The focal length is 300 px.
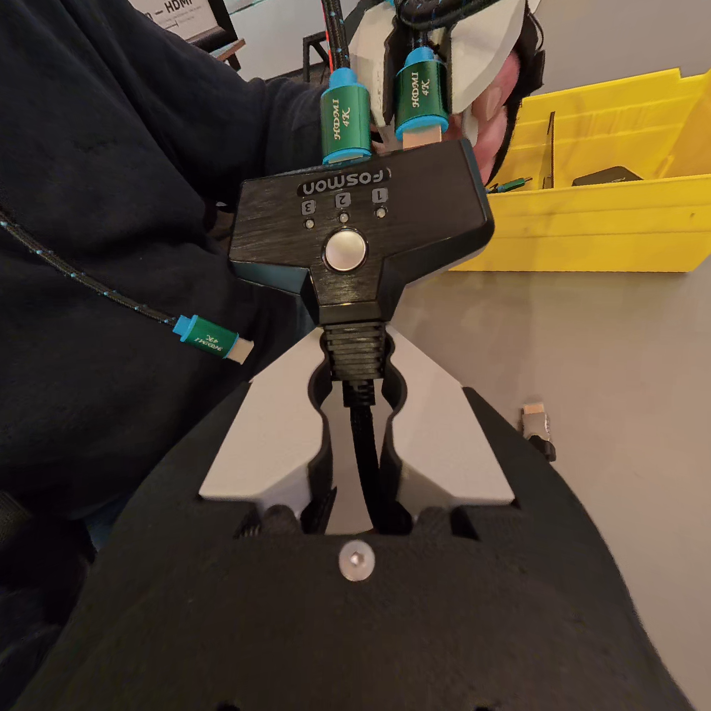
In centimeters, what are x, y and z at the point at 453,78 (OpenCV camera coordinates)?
(3.5, -9.8, 10.6)

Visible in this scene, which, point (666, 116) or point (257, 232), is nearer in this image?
point (257, 232)

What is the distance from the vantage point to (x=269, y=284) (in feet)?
0.393

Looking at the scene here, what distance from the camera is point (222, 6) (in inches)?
20.09

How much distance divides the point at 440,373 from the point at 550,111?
458 millimetres

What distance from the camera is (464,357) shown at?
306mm

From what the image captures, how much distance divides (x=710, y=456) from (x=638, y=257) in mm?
186

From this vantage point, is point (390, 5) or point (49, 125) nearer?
point (390, 5)

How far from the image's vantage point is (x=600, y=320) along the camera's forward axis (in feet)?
0.950

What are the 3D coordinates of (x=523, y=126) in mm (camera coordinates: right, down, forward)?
(217, -298, 387)

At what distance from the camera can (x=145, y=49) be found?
29.1cm

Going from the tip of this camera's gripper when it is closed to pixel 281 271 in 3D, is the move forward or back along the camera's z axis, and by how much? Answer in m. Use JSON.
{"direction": "back", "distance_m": 0.040}

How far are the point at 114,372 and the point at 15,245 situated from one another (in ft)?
0.349

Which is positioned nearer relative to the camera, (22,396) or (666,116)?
(22,396)

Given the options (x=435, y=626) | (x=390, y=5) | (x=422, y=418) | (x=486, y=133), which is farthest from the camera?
(x=486, y=133)

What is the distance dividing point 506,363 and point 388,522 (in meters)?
0.234

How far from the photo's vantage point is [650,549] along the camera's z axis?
193mm

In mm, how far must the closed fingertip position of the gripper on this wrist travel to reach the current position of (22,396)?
245

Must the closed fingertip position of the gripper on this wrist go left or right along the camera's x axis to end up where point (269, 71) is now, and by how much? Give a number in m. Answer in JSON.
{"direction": "left", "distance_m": 1.103}

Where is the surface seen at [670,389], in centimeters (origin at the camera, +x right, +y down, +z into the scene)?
(25.4, 2.7, 24.1)

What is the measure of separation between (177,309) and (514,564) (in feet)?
1.019

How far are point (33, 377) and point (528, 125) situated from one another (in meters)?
0.576

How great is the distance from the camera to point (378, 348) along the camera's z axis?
0.369 ft

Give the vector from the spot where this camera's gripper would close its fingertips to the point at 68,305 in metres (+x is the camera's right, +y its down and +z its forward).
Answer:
(-0.220, -0.024, 0.076)

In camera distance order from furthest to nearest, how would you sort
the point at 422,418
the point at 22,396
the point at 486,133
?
1. the point at 22,396
2. the point at 486,133
3. the point at 422,418

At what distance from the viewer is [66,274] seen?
21.7 centimetres

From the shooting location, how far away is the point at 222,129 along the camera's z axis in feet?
1.091
